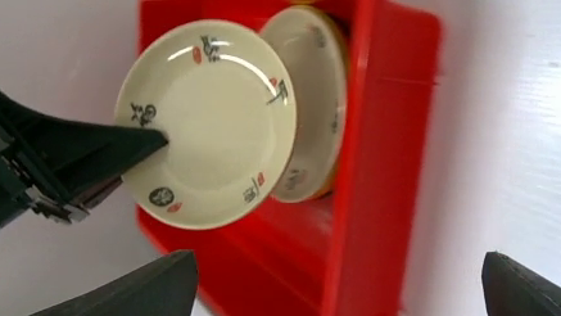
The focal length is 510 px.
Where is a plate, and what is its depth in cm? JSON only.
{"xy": [209, 84], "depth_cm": 38.2}
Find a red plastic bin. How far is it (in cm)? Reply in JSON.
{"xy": [301, 279], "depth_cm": 48.0}
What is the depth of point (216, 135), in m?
0.38
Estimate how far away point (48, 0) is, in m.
0.58
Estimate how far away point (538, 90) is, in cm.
27.8
